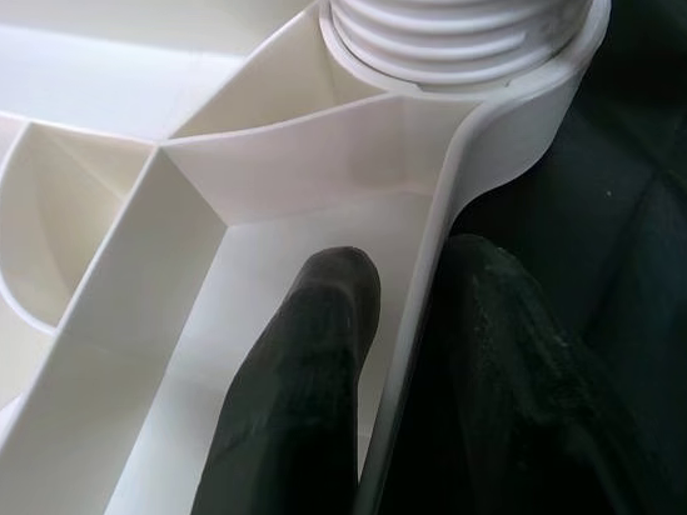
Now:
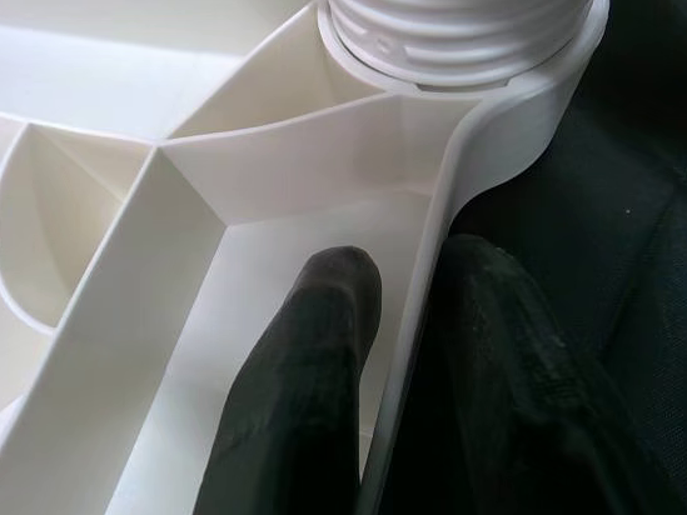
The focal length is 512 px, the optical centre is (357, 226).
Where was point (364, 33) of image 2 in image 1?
moved
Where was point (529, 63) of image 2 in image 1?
moved
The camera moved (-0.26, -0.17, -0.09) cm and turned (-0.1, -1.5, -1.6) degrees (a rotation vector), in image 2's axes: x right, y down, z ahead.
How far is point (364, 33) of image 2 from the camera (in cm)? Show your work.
Same point in image 1: it moved, so can't triangulate
Depth ≈ 9.2 cm
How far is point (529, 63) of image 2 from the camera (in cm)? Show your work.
Same point in image 1: it moved, so can't triangulate
Depth ≈ 9.2 cm
